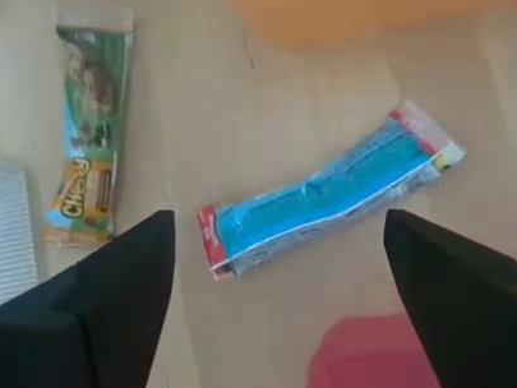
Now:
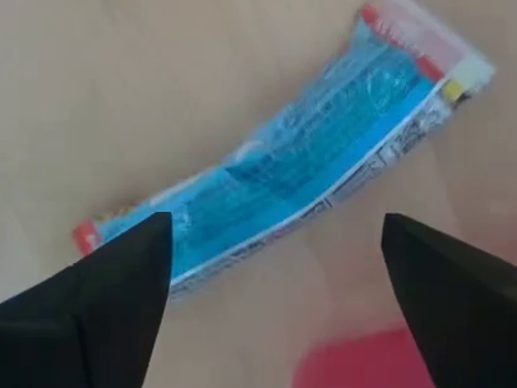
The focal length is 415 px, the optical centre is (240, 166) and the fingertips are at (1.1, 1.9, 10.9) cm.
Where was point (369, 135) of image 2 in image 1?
[389, 176]
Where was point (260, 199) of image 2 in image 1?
[322, 201]
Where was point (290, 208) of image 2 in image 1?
[338, 209]
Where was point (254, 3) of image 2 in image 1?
[331, 98]
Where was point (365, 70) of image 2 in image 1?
[390, 142]
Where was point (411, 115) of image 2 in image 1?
[415, 170]
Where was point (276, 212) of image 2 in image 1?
[330, 210]
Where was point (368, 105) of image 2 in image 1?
[390, 160]
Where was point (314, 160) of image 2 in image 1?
[356, 183]
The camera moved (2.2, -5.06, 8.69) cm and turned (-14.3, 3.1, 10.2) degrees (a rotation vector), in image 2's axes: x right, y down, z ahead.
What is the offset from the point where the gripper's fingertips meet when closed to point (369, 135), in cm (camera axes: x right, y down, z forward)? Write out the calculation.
Match in image 1: (389, 176)
Lens distortion: small
Corrected for the turn = (389, 176) rotated by (14.3, -3.1, -10.2) degrees = (359, 47)
Parallax in y = 47 - 135 = -88 px
Pixels from centre = 47 - 166 = -119 px
Depth = (focal length × move down - pixels from centre × move ahead) / parallax = (415 × (-5.06) - (-119) × 8.69) / (-88) = (-2099.9 - (-1034.11)) / (-88) = -1065.79 / (-88) = 12.1 cm
Right of the camera = (x - centre x) × depth / focal length = (369 - 240) × 12.1 / 415 = 3.8 cm
Down from the camera = (y - centre y) × depth / focal length = (135 - 166) × 12.1 / 415 = -0.9 cm
From the fingertips = (right, down, depth) - fingertips = (3.8, -0.9, 12.1) - (1.1, 1.9, 10.9) = (2.7, -2.8, 1.2) cm
Between the fingers? no
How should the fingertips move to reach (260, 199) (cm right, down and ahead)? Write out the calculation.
Match in image 1: (322, 201)
Lens distortion: small
Corrected for the turn = (322, 201) rotated by (14.3, -3.1, -10.2) degrees = (296, 84)
Parallax in y = 84 - 199 = -115 px
Pixels from centre = 84 - 166 = -82 px
Depth = (focal length × move down - pixels from centre × move ahead) / parallax = (415 × (-5.06) - (-82) × 8.69) / (-115) = (-2099.9 - (-712.58)) / (-115) = -1387.32 / (-115) = 12.1 cm
Right of the camera = (x - centre x) × depth / focal length = (260 - 240) × 12.1 / 415 = 0.6 cm
Down from the camera = (y - centre y) × depth / focal length = (199 - 166) × 12.1 / 415 = 1.0 cm
From the fingertips = (right, down, depth) - fingertips = (0.6, 1.0, 12.1) - (1.1, 1.9, 10.9) = (-0.5, -0.9, 1.2) cm
Between the fingers? maybe
